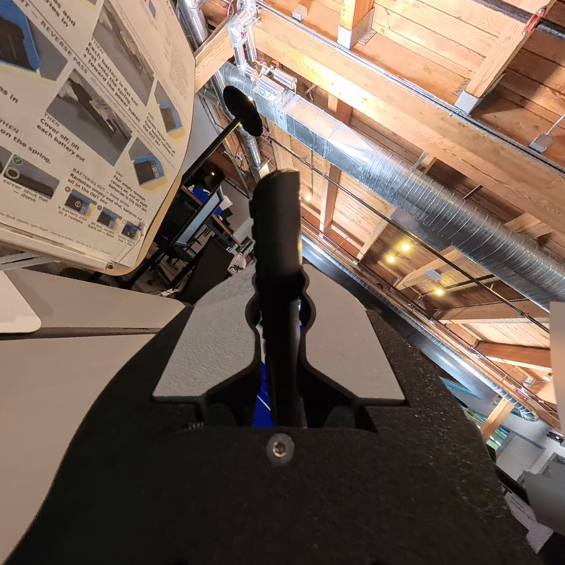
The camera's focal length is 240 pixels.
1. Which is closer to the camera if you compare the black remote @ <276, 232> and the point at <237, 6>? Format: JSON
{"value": "black remote @ <276, 232>"}
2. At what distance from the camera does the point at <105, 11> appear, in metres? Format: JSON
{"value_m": 0.26}
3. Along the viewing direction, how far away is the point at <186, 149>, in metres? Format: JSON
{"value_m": 0.43}
